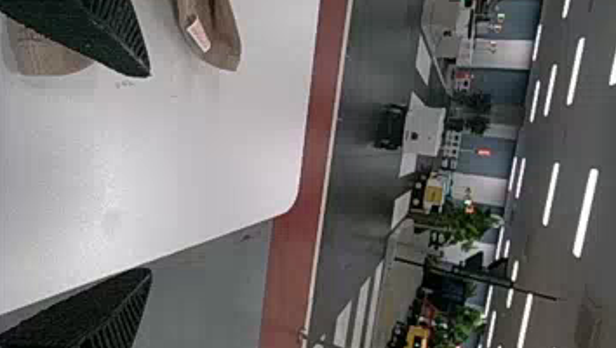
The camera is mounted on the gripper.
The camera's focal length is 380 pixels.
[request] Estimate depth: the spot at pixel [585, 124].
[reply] About 6212 mm from the camera.
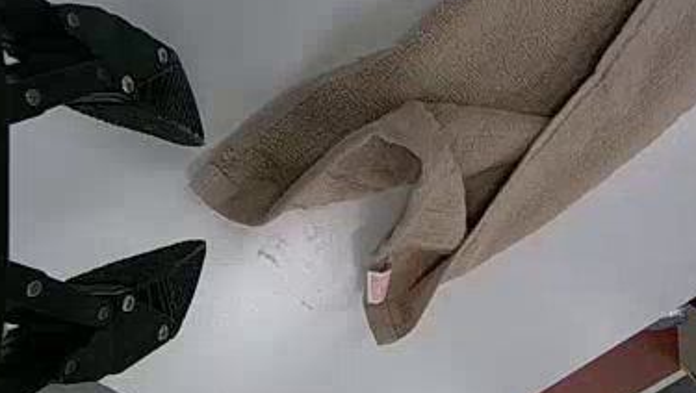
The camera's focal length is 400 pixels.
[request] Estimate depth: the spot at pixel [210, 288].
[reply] About 246 mm from the camera.
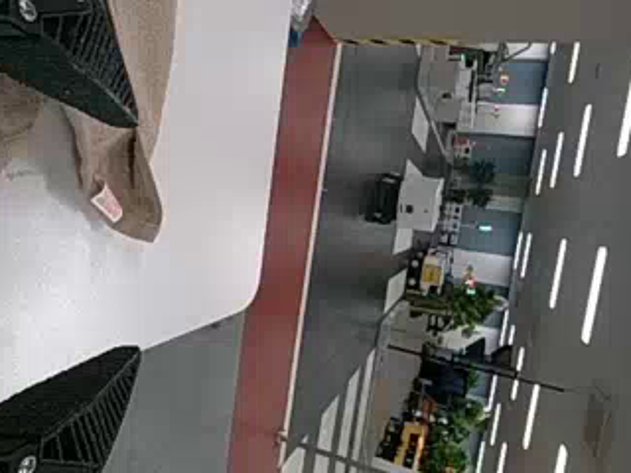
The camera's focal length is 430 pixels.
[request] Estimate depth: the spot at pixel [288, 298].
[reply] About 2885 mm from the camera.
